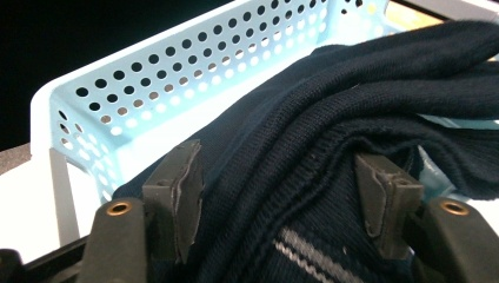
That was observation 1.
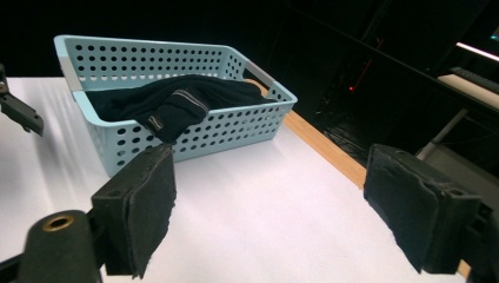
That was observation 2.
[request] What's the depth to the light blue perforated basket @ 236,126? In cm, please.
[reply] Maybe 36.2cm.
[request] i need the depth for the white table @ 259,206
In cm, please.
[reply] It's 32.4cm away.
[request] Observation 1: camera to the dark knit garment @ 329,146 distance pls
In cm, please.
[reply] The dark knit garment @ 329,146 sits about 8.8cm away.
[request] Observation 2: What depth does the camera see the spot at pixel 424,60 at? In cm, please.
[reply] 136.6cm from the camera.
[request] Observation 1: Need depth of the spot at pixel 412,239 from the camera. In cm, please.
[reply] Maybe 6.7cm.
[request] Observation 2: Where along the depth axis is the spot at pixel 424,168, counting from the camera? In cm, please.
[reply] The depth is 7.6cm.
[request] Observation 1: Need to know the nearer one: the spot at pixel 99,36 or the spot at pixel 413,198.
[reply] Going with the spot at pixel 413,198.
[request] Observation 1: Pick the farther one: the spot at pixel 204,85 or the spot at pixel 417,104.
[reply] The spot at pixel 204,85 is the farther one.
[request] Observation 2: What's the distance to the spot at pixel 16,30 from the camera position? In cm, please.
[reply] It's 75.8cm away.
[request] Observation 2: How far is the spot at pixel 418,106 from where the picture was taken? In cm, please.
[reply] The depth is 147.9cm.
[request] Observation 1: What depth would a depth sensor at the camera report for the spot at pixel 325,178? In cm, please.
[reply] 8.7cm, roughly.
